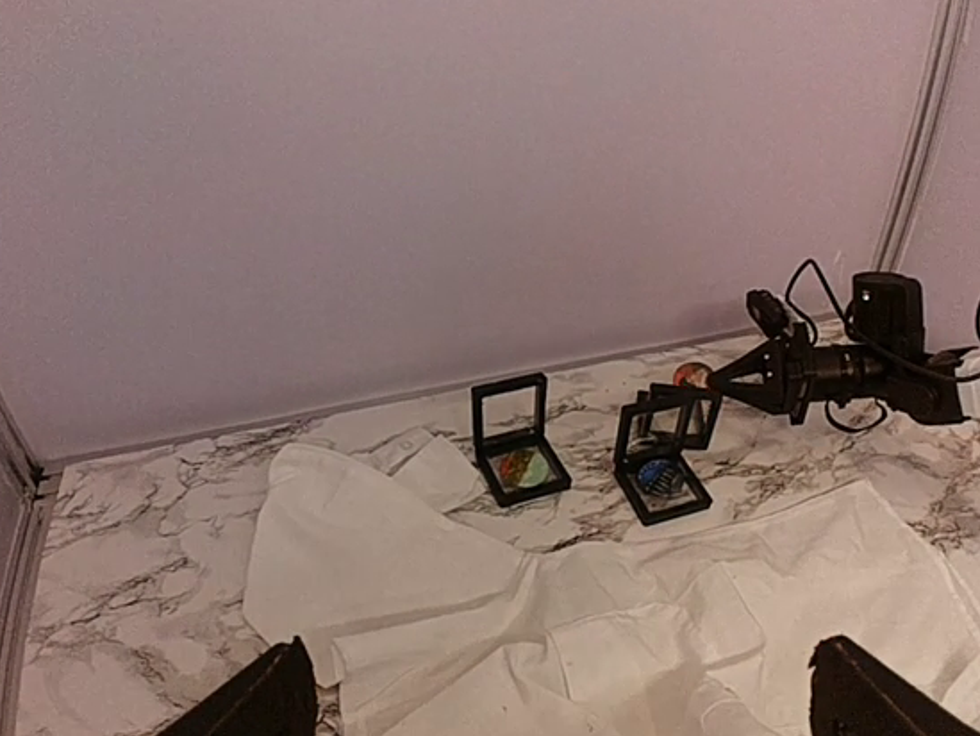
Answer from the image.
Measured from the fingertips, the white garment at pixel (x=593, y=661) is 30.5 centimeters away.
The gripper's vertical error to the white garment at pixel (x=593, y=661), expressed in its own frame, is 23.9 centimeters down.
